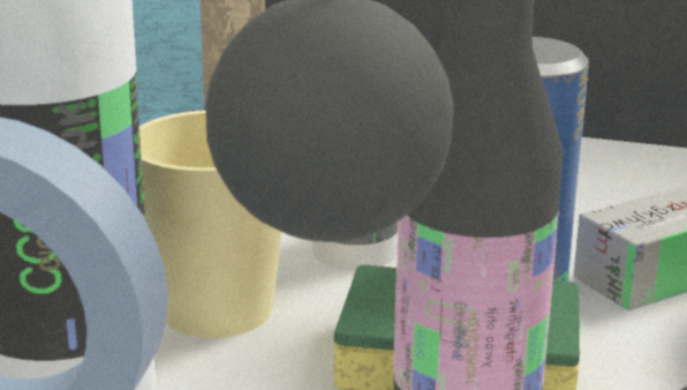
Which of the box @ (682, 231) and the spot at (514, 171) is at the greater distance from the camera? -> box @ (682, 231)
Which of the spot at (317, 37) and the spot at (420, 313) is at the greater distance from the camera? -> spot at (420, 313)
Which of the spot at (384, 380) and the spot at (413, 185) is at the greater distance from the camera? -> spot at (384, 380)
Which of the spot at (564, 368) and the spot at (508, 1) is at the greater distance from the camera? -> spot at (564, 368)
